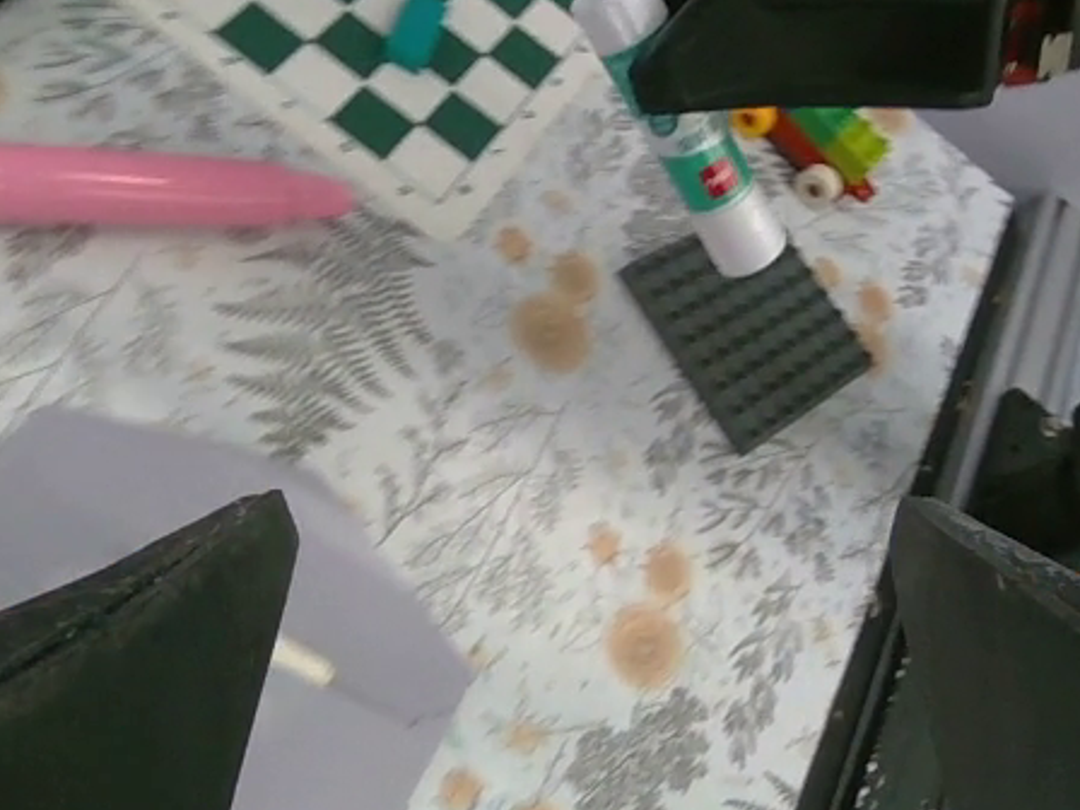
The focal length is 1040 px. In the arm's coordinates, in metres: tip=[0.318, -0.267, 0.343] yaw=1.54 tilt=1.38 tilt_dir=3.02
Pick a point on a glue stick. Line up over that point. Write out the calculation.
Glue stick: at (618, 6)
Going straight down, the gripper lands at: (236, 786)
Error right in the picture ≈ 0.017 m
Error up in the picture ≈ 0.136 m
Picture right, in the arm's axes = (cos(yaw), sin(yaw)) = (cos(1.54), sin(1.54)) = (0.031, 1.000)
Picture up, in the arm's axes = (-sin(yaw), cos(yaw)) = (-1.000, 0.031)
Move = error right * picture right + error up * picture up = 0.017 * (0.031, 1.000) + 0.136 * (-1.000, 0.031) = (-0.135, 0.021) m
New position = tip + move = (0.318, -0.267) + (-0.135, 0.021) = (0.183, -0.246) m
Length of the move = sqrt((-0.135)^2 + 0.021^2) = 0.137 m
Already lined up (within 0.02 m)? 0.137 >= 0.02, so no
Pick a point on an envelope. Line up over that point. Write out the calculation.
Envelope: at (85, 485)
Going straight down, the gripper lands at: (236, 786)
Error right in the picture ≈ -0.081 m
Error up in the picture ≈ 0.113 m
Picture right, in the arm's axes = (cos(yaw), sin(yaw)) = (cos(1.54), sin(1.54)) = (0.031, 1.000)
Picture up, in the arm's axes = (-sin(yaw), cos(yaw)) = (-1.000, 0.031)
Move = error right * picture right + error up * picture up = -0.081 * (0.031, 1.000) + 0.113 * (-1.000, 0.031) = (-0.116, -0.077) m
New position = tip + move = (0.318, -0.267) + (-0.116, -0.077) = (0.202, -0.344) m
Length of the move = sqrt((-0.116)^2 + (-0.077)^2) = 0.139 m
Already lined up (within 0.02 m)? 0.139 >= 0.02, so no
